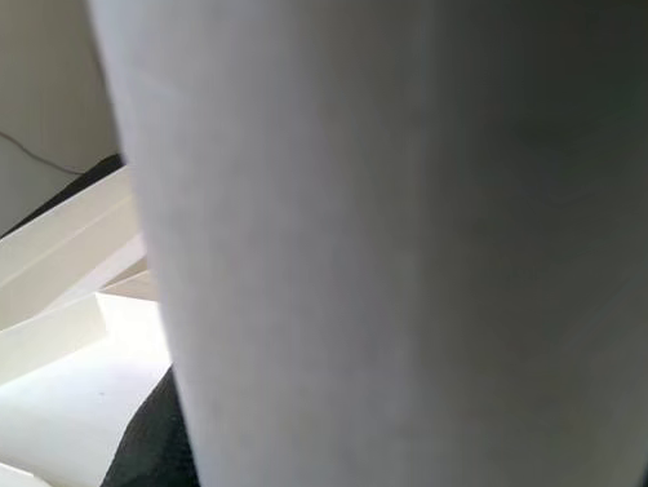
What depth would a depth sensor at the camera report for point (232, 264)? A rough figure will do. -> 5 cm
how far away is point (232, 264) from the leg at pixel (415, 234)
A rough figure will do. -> 2 cm
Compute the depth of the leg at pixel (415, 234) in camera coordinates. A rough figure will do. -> 5 cm
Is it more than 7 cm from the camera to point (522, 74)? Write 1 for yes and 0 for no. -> 0
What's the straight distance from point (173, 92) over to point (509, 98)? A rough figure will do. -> 3 cm
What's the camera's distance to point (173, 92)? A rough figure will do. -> 5 cm
